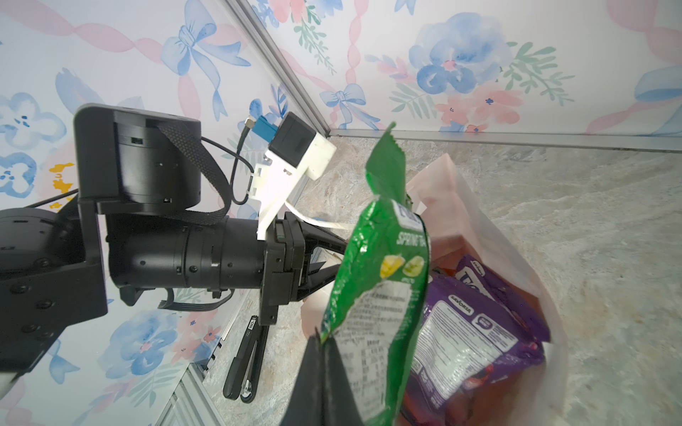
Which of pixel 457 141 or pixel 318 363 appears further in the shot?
pixel 457 141

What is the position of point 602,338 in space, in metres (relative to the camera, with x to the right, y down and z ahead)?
(0.342, 0.141, 0.291)

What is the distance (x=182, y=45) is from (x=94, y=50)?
14.3 cm

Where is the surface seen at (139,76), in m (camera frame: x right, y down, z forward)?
(-0.333, -0.236, 0.436)

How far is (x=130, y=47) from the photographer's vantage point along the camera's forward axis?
421 millimetres

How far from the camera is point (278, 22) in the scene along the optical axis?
1.738 feet

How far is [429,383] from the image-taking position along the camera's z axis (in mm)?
217

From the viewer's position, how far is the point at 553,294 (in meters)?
0.330

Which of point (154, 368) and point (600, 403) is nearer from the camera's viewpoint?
point (600, 403)

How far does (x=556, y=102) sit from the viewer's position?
1.285ft

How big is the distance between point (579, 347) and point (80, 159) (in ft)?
1.709

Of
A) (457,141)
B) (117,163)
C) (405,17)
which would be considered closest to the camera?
(117,163)

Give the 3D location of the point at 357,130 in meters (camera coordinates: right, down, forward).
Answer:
(0.101, -0.226, 0.691)

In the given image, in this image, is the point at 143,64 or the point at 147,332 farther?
the point at 147,332

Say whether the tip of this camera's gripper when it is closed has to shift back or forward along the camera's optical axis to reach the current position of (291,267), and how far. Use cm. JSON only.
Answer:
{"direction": "forward", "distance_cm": 8.7}

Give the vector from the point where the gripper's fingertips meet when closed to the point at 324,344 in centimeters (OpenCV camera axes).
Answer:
(0.2, -1.2, -2.0)

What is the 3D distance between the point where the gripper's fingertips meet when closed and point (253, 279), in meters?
0.113

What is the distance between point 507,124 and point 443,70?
163 mm

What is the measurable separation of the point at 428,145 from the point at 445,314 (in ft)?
1.363

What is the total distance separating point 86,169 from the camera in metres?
0.140

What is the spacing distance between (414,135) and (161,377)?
2.715 ft

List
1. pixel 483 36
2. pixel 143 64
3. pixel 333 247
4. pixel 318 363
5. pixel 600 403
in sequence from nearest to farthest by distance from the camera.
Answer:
pixel 318 363, pixel 333 247, pixel 600 403, pixel 483 36, pixel 143 64

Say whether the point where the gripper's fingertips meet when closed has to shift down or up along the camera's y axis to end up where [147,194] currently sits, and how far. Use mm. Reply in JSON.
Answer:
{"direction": "up", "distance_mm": 62}

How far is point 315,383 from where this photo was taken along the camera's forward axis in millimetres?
64

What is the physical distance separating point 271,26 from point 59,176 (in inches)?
19.31

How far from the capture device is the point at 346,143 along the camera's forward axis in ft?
2.265

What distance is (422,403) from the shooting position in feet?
0.731
